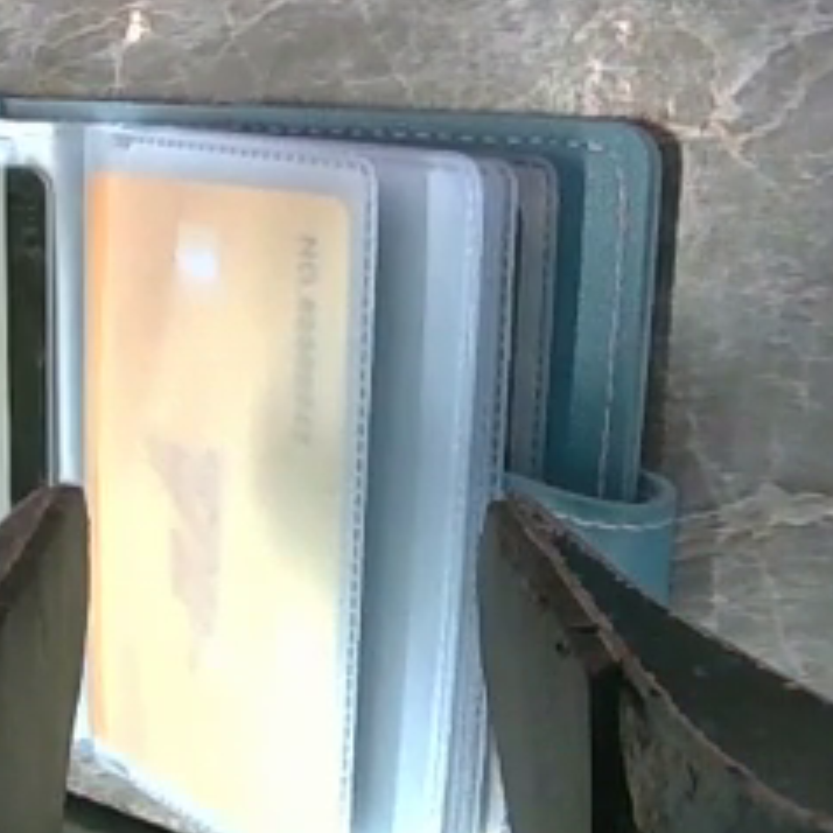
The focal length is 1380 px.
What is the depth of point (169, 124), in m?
0.193
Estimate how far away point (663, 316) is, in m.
0.163
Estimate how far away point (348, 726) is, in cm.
17.3
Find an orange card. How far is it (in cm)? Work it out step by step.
Location: (222, 379)
Opposite edges: (224, 187), (224, 824)
Size in pixels = 824 − 187 = 637 px
True size ≈ 8.9 cm
Distance = focal length × true size / size in pixels = 1380 × 8.9 / 637 = 19.3 cm
